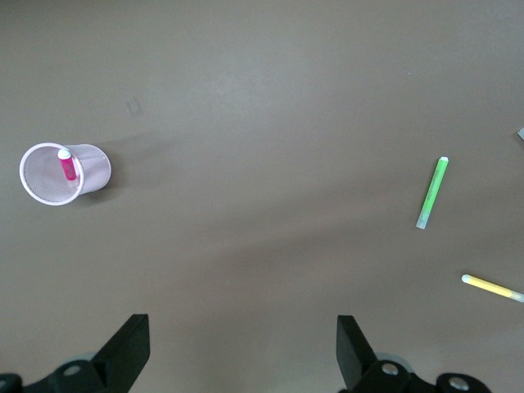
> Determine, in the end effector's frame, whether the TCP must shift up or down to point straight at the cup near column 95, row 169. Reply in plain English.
In the gripper's frame, the vertical direction toward the cup near column 95, row 169 is up.
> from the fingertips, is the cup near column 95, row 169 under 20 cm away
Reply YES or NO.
NO
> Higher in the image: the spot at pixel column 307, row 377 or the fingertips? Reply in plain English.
In the image, the fingertips appear higher than the spot at pixel column 307, row 377.
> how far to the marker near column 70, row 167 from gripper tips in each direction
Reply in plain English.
From the current fingertip position, the marker near column 70, row 167 is reached by moving 26.9 cm left, 8.3 cm up and 29.5 cm forward.
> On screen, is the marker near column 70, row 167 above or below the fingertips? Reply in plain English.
In the picture, the marker near column 70, row 167 is above the fingertips.
